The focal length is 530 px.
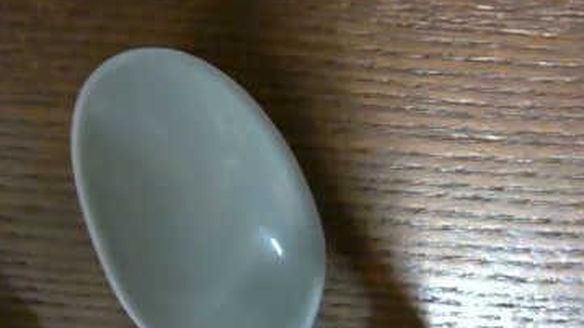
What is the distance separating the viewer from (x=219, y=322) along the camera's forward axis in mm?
93

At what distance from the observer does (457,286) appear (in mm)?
92

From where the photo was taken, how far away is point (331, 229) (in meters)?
0.088

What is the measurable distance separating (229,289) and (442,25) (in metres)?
0.055

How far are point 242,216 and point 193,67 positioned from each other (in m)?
0.025

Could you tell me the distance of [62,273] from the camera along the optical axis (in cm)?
8.8

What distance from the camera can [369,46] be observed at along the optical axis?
0.264ft

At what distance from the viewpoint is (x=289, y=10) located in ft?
0.258

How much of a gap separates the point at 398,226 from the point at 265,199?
2.3 cm

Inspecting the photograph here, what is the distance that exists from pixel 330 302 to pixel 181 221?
3.0cm

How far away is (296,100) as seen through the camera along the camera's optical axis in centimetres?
8.2

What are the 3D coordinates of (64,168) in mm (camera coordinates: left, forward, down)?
(36, 84, 1)

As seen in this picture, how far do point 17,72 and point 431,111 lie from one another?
6.3 cm

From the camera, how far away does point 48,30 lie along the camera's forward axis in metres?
0.078

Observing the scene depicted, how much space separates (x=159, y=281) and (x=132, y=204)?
1.4 centimetres

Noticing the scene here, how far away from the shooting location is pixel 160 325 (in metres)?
0.091

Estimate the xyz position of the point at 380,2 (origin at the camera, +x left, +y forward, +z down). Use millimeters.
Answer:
(-13, 79, -24)

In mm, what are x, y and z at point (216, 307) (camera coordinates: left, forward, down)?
(13, 92, 25)
